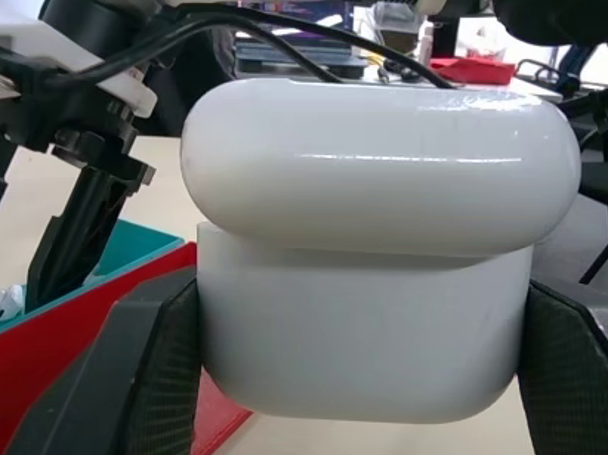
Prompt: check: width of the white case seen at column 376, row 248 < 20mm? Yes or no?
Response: no

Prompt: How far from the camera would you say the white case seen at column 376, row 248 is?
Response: 7.8cm

